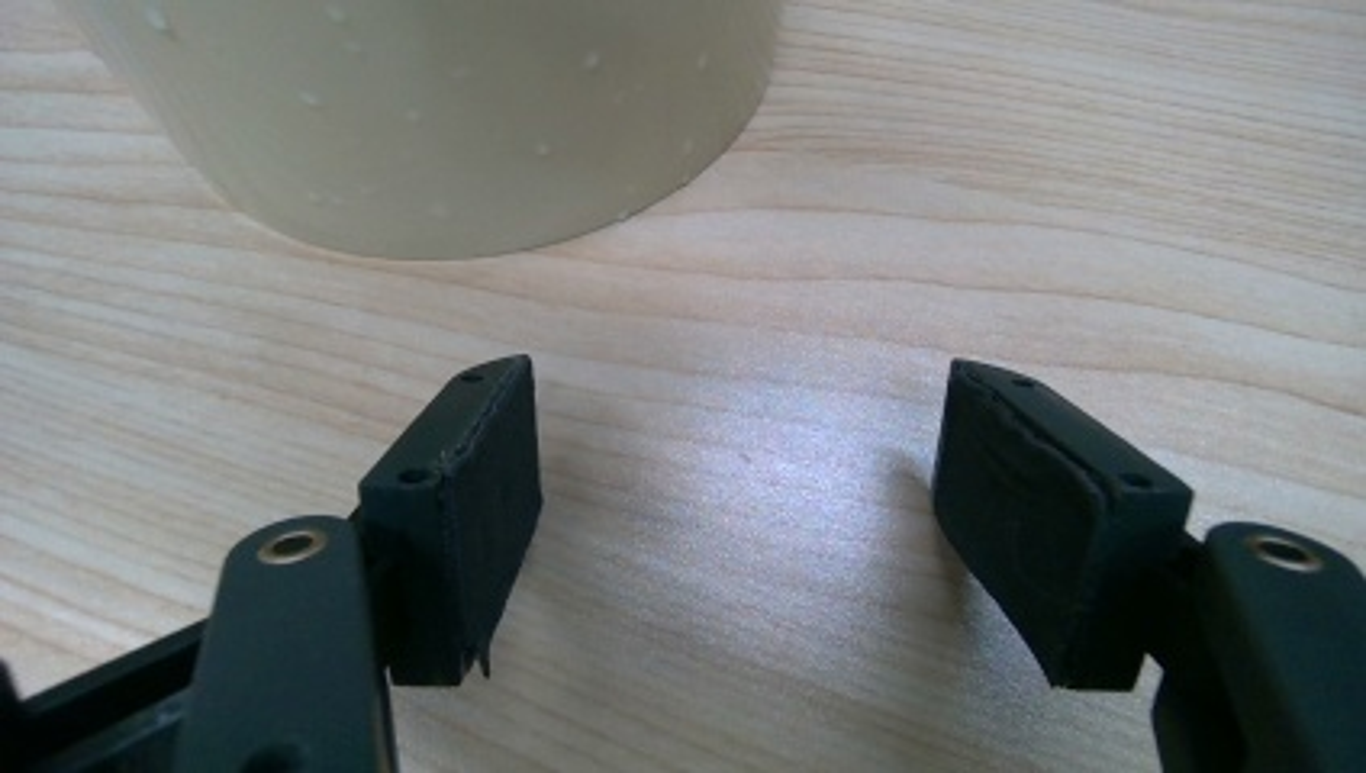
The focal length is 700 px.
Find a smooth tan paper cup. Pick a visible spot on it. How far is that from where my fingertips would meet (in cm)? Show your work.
Where the fingertips would meet: pixel (736, 440), depth ≈ 11.2 cm
Smooth tan paper cup: pixel (410, 127), depth ≈ 9.9 cm
Ahead = object depth − fingertip depth = 9.9 − 11.2 = -1.3 cm
Right of the fingertips ≈ -4.7 cm
Down from the fingertips ≈ -4.6 cm
Total distance = √(ahead² + right² + down²) = √((-1.3)² + (-4.7)² + (-4.6)²) = 6.7 cm
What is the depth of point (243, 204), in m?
0.13
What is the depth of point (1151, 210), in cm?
13.4
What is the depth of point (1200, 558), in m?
0.06
